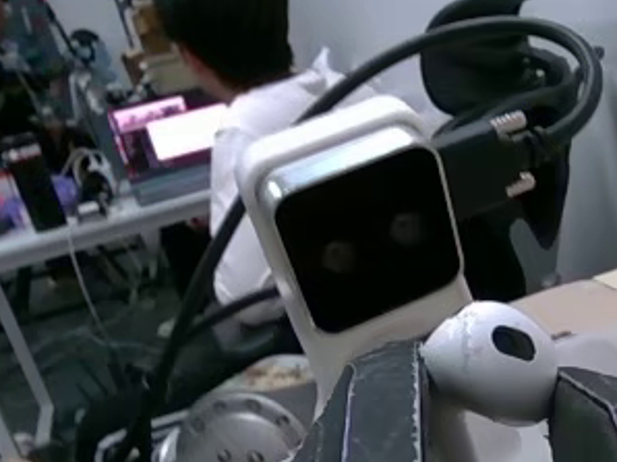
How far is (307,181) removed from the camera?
186 mm

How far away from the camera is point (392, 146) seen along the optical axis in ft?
0.61

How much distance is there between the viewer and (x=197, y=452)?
28.2 centimetres

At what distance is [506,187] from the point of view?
0.21m

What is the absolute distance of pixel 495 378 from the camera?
0.09 m

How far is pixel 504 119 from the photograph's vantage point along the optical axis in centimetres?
20.9

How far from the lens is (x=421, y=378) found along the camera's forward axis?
0.08m

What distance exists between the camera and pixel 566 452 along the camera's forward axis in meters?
0.09

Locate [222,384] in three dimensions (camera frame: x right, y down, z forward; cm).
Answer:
(-3.0, 5.4, 29.4)

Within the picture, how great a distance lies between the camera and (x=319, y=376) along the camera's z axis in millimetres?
210

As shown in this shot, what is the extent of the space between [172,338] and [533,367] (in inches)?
7.67

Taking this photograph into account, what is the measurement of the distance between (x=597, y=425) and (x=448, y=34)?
215mm

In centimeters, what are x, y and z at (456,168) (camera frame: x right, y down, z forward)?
(3.7, -1.5, 20.1)

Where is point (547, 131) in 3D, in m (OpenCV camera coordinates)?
(0.062, -0.026, 0.211)
